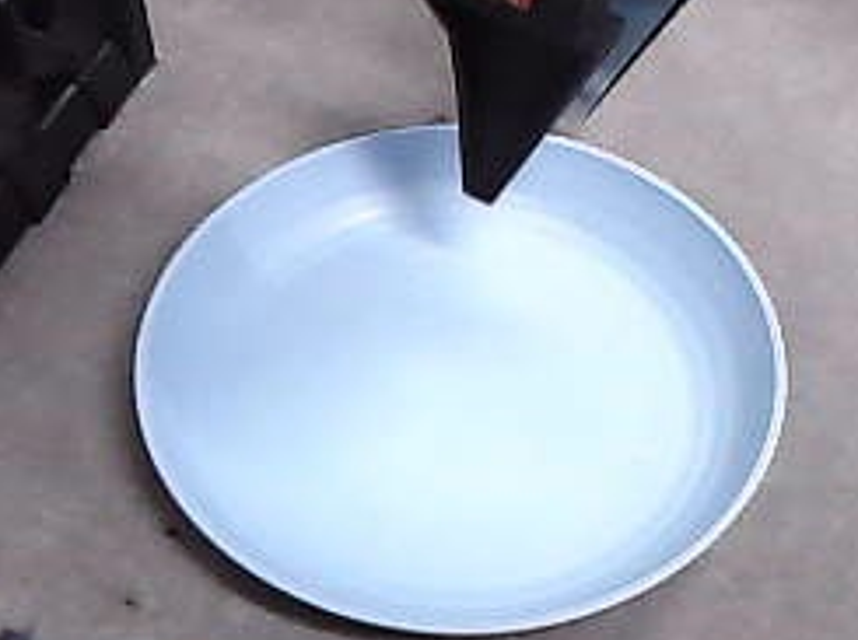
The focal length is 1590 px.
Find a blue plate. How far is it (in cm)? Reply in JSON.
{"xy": [450, 414], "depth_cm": 50.3}
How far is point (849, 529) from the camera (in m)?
0.489
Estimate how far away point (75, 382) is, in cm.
50.6
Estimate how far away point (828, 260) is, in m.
0.557
